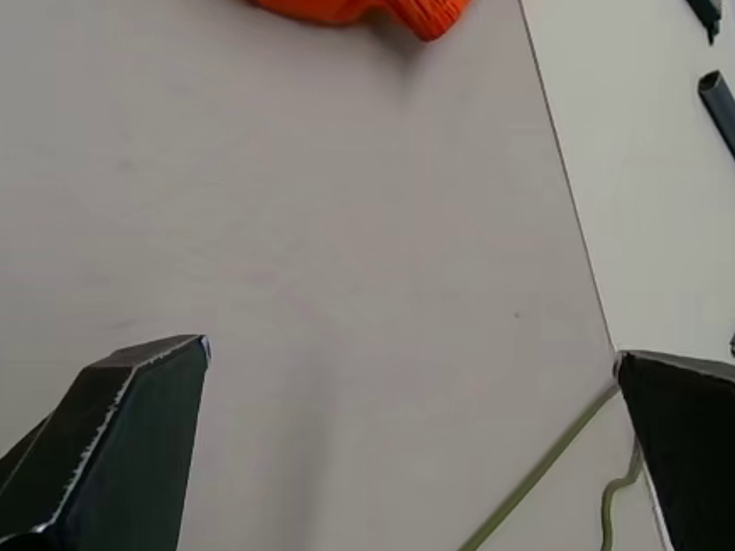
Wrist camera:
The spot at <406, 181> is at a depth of 24.6cm.
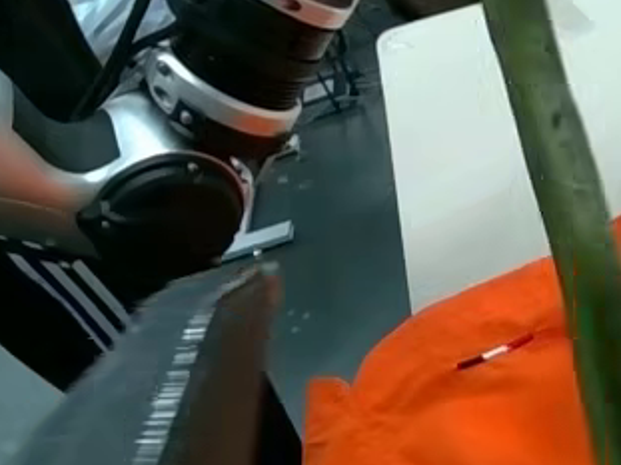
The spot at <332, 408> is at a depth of 34.0cm.
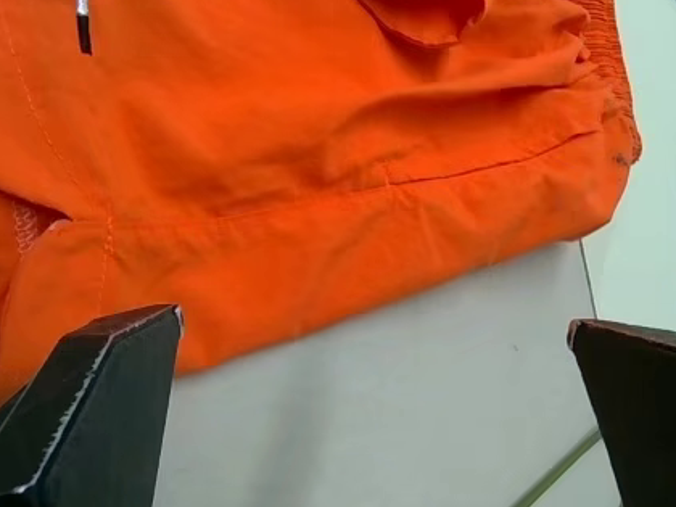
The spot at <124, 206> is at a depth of 17.5cm.
